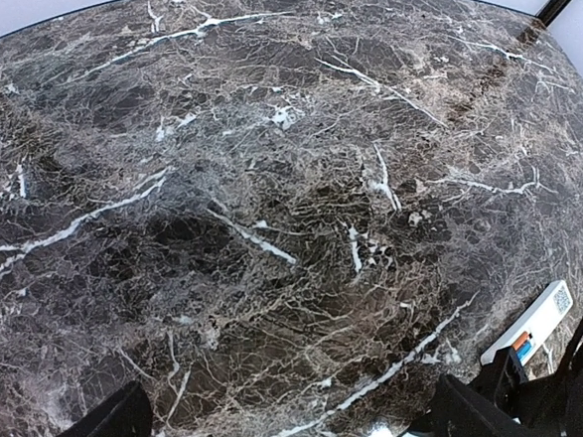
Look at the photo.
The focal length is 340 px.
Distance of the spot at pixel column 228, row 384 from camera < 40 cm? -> Yep
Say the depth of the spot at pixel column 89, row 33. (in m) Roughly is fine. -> 0.32 m
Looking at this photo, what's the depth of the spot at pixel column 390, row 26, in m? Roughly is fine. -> 0.40 m
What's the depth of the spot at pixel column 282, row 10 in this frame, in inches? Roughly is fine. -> 15 in
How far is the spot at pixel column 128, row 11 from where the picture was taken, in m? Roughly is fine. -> 0.34 m
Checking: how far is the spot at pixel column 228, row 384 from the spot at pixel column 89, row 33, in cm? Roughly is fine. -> 41 cm
